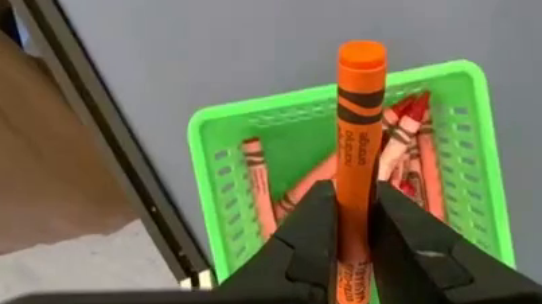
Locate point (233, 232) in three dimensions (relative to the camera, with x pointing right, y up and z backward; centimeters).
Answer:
(-1.5, -3.3, -18.4)

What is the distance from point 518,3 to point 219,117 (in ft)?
0.481

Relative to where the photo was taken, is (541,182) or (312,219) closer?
(312,219)

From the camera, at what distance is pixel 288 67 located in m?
0.215

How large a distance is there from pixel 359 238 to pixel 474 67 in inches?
3.72

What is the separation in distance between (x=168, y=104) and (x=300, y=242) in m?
0.173

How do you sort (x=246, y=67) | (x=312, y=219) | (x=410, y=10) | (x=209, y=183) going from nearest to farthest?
(x=312, y=219)
(x=209, y=183)
(x=410, y=10)
(x=246, y=67)

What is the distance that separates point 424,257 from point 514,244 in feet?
0.593

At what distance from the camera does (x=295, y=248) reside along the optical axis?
70 mm

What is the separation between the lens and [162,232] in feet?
0.799

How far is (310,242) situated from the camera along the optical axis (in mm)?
72

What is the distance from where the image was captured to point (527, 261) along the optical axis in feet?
0.701

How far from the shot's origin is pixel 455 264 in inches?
2.46

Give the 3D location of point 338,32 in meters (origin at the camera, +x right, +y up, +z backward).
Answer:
(0.033, 0.058, -0.206)

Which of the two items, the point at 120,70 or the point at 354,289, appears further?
the point at 120,70

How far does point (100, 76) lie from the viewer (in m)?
0.233

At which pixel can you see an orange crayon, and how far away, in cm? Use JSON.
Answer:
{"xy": [355, 158], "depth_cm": 8.3}

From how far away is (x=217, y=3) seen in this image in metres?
0.214
